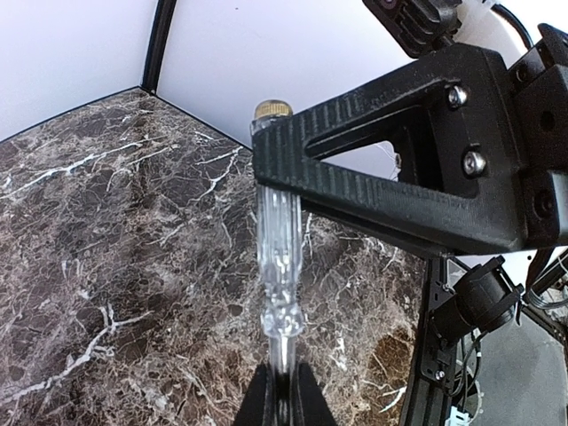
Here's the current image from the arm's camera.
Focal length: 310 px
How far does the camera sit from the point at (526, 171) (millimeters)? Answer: around 66 mm
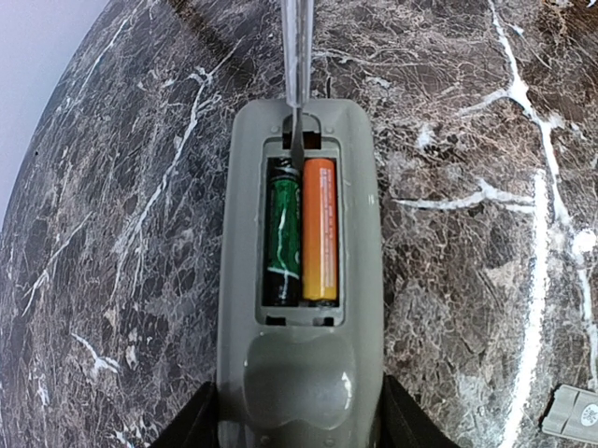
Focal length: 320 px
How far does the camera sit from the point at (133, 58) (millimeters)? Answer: around 298 mm
